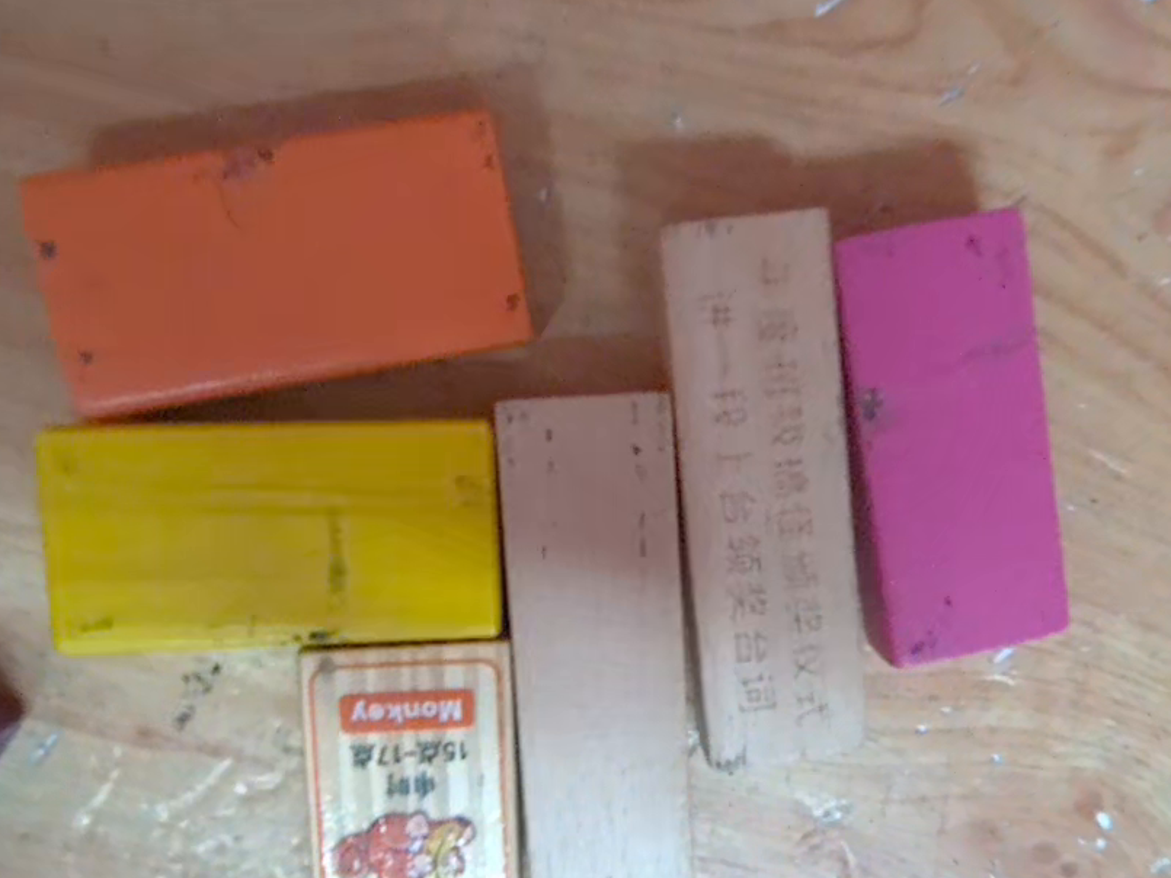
To push the orange block at pixel 322,256 away from the magenta block at pixel 953,451, should I put my hand on the left or right side of the orange block at pixel 322,256, as seen from the camera? -> right
If the gripper drifted off the magenta block at pixel 953,451 and ended up over the orange block at pixel 322,256, which way did it drift, right or left? -> left
